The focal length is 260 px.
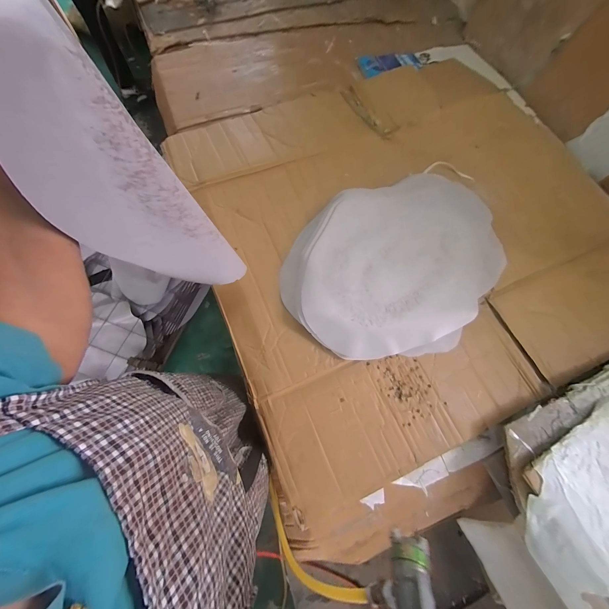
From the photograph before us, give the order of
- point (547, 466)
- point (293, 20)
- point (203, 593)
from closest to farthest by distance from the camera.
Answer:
1. point (203, 593)
2. point (547, 466)
3. point (293, 20)

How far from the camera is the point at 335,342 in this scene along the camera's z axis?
54.9 cm

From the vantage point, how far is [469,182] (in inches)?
29.97

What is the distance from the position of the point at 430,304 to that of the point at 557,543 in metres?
0.435

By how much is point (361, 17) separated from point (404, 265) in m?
1.111

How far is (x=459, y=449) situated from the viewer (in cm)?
53.5

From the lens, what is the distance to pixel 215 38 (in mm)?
928

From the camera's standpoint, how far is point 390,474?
50.8 cm

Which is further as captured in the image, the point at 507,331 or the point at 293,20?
the point at 293,20

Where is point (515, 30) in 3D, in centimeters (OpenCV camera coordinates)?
(72.1, -93.4, 89.0)

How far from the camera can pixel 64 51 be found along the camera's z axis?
0.180 metres

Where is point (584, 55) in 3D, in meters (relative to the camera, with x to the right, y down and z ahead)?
(0.814, -0.724, 0.758)

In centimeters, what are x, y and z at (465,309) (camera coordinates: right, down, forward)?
(35.9, 1.1, 58.0)

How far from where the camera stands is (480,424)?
1.778ft

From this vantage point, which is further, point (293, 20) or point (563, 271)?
point (293, 20)

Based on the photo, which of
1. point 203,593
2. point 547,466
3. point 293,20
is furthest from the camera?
point 293,20

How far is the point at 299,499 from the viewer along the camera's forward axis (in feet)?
1.594

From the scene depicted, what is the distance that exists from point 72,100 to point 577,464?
820mm

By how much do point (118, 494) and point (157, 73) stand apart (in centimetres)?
117.5

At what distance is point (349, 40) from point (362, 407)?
126.7 cm

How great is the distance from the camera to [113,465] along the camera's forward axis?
0.186m

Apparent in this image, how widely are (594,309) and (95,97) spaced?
952mm

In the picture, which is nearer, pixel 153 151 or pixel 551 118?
pixel 153 151
